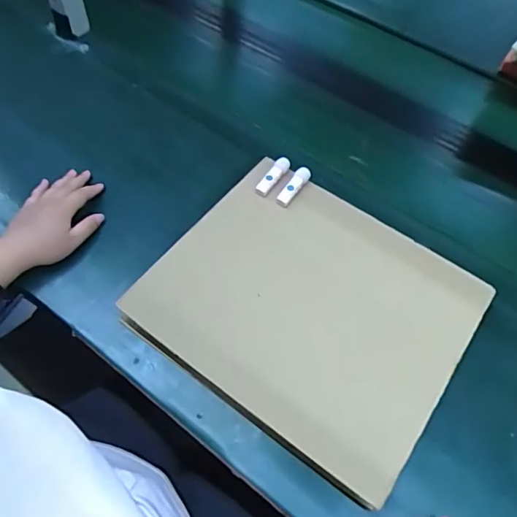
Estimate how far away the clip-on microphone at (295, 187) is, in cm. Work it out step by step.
Edge pixels: (308, 168), (279, 203)
True size across the line of sight ≈ 6.1 cm
Size in pixels = sqrt((308 - 279)^2 + (203 - 168)^2) = 45 px
Focal length ≈ 460 px
Distance = focal length * true size / size in pixels = 460 * 6.1 / 45 = 62.4 cm
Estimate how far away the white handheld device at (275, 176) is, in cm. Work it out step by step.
Edge pixels: (287, 158), (257, 193)
True size across the line of sight ≈ 6.3 cm
Size in pixels = sqrt((287 - 257)^2 + (193 - 158)^2) = 46 px
Distance = focal length * true size / size in pixels = 460 * 6.3 / 46 = 63.0 cm
